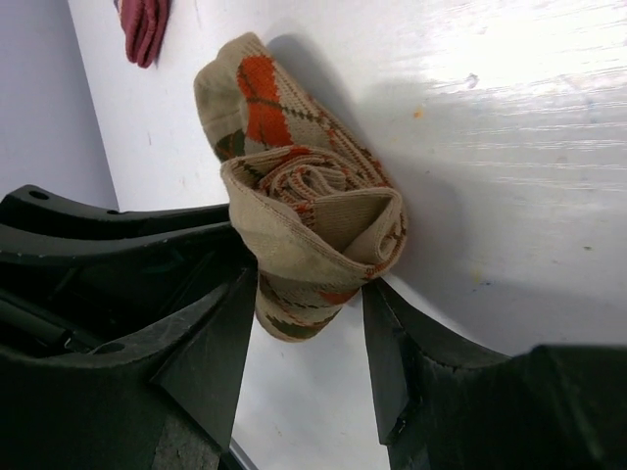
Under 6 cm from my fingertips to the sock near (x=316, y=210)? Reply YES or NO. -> YES.
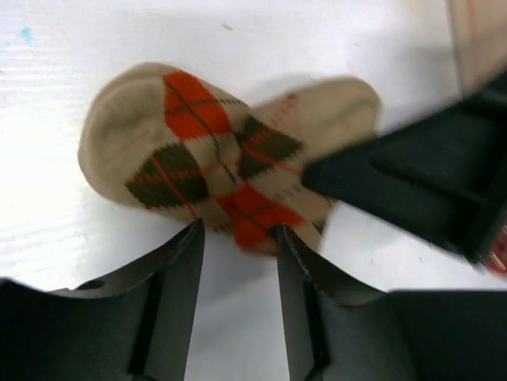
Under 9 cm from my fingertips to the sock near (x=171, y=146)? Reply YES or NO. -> YES.
